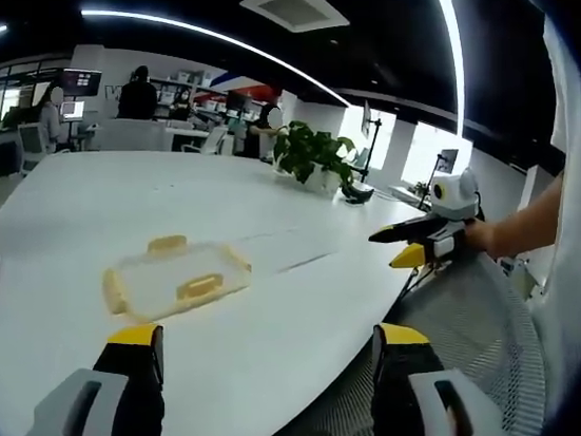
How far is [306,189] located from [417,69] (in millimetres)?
3782

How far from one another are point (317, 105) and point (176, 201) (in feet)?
19.64

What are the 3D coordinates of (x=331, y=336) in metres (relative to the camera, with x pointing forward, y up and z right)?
(0.242, -0.143, 0.052)

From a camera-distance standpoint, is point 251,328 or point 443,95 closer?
point 251,328

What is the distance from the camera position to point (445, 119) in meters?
3.74

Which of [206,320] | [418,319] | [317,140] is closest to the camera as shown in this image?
[206,320]

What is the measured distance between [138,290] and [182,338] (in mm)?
87

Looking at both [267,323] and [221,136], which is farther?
[221,136]

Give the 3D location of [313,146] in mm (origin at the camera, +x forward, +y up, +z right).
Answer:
(891, 297, 98)

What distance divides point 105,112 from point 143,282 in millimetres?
4800

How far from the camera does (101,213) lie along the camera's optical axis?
12.79 inches

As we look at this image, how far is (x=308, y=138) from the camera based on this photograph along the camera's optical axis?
89.4 centimetres

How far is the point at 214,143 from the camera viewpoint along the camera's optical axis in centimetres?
283.5

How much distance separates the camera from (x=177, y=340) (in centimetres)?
17.5

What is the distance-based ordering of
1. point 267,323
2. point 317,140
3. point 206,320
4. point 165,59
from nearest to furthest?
point 206,320 < point 267,323 < point 317,140 < point 165,59

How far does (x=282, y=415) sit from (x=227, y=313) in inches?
5.27

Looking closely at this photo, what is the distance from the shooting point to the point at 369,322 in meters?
0.28

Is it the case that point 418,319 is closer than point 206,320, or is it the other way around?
point 206,320

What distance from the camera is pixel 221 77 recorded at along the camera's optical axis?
13.454 feet

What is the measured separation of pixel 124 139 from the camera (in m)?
1.12

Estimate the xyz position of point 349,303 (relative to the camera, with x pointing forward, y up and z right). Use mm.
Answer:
(312, -128, 90)

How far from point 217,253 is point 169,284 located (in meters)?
0.11

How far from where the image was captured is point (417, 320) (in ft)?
0.94
